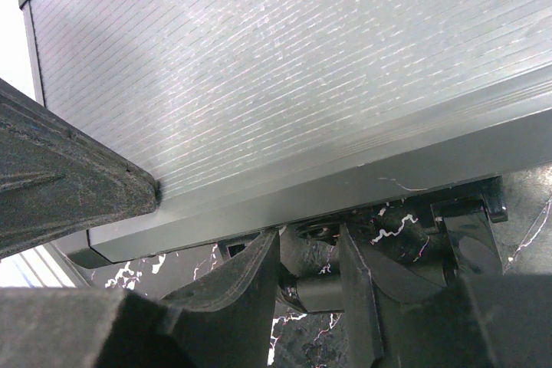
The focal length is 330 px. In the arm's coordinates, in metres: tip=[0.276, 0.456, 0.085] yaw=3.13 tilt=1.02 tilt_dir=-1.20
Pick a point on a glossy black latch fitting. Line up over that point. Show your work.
Glossy black latch fitting: at (466, 231)
Where the gripper would land: (310, 229)
Gap right in the picture ≈ 0.062 m
Gap up in the picture ≈ 0.000 m
Picture right, in the arm's axes = (cos(yaw), sin(yaw)) = (cos(3.13), sin(3.13)) = (-1.000, 0.012)
Picture up, in the arm's axes = (-sin(yaw), cos(yaw)) = (-0.012, -1.000)
Move = gap right × picture right + gap up × picture up = 0.062 × (-1.000, 0.012) + 0.000 × (-0.012, -1.000) = (-0.062, 0.001) m
Goal = tip + move = (0.276, 0.456) + (-0.062, 0.001) = (0.214, 0.457) m
Length of the move = √((-0.062)² + 0.001²) = 0.062 m
Lined up before moving (within 0.02 m)? 0.062 ≥ 0.02, so no
